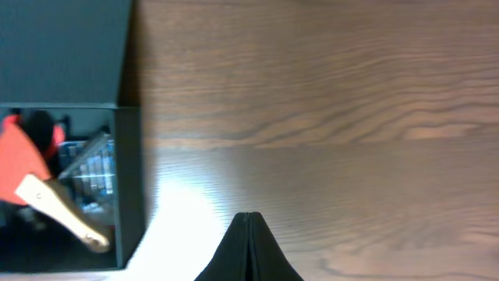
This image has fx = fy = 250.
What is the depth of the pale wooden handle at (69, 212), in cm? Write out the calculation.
True size ~ 12.4 cm
Endpoints: (23, 179), (109, 241)
Size in the image = sqrt((109 - 23)**2 + (241 - 179)**2) = 106 px
Depth = focal length * true size / size in the image = 250 * 12.4 / 106 = 29.2 cm
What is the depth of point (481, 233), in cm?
41.2
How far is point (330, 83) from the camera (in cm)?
35.5
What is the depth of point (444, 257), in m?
0.413
